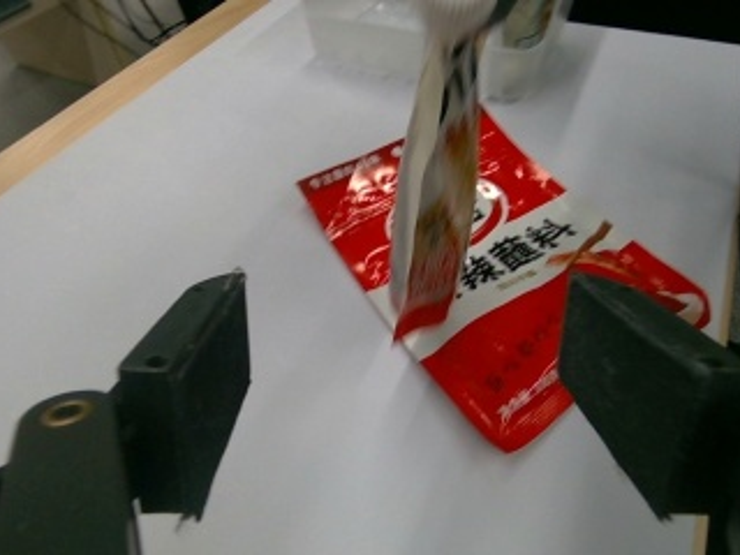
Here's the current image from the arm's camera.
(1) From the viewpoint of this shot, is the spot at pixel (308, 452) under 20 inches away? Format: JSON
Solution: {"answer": true}
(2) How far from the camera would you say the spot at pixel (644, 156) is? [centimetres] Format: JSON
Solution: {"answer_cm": 37.5}
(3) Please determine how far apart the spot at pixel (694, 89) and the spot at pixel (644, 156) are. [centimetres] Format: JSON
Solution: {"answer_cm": 10.9}
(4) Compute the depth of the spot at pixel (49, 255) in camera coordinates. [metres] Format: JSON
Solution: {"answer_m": 0.339}
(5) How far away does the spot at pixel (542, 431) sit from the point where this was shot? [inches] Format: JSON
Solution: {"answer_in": 9.5}
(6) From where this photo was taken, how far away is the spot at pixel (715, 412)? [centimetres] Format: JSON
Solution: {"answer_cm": 6.8}
